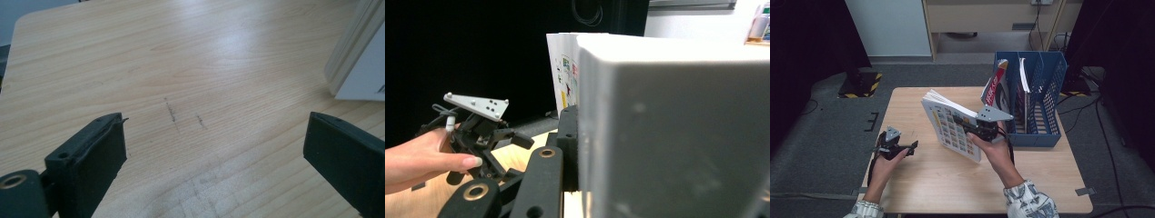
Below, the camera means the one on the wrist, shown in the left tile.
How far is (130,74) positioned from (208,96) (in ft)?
0.290

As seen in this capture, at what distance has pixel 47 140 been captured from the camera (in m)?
0.166

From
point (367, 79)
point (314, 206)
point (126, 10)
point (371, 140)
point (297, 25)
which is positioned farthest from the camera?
point (126, 10)

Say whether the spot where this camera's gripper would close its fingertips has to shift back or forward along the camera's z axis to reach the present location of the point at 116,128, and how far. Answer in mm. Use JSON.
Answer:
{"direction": "back", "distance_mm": 34}

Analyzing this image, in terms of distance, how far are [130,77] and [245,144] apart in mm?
136

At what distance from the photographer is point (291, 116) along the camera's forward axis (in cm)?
17.2

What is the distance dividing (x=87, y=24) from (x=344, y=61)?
0.308m

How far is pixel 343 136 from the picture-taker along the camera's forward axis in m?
0.067

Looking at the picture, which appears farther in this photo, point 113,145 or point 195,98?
point 195,98

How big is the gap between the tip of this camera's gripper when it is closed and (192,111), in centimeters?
6.6

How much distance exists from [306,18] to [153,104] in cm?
24.1

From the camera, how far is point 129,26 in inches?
10.66

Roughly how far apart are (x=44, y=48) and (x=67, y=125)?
0.140m

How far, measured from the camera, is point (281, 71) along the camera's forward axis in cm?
20.7

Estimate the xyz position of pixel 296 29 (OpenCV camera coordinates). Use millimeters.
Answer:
(134, -103, 253)

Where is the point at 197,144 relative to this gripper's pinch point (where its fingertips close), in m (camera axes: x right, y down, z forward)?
(-0.006, 0.021, 0.045)

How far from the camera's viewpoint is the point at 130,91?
19.7 centimetres

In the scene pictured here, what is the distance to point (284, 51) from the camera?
8.87 inches

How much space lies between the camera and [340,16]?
0.266 metres

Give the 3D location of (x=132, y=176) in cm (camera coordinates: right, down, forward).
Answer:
(-4.5, 5.0, 14.4)

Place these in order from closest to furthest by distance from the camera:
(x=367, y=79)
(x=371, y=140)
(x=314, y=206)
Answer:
1. (x=371, y=140)
2. (x=314, y=206)
3. (x=367, y=79)

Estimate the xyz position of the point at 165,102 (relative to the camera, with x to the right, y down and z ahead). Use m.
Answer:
(-0.026, -0.007, 0.187)

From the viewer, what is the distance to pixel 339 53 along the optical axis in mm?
162

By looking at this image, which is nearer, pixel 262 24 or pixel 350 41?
pixel 350 41

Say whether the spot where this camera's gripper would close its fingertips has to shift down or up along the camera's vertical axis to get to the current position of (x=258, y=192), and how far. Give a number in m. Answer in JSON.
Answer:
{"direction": "down", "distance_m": 0.050}

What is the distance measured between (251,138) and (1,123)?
0.733 ft

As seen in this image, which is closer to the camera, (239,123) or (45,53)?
(239,123)
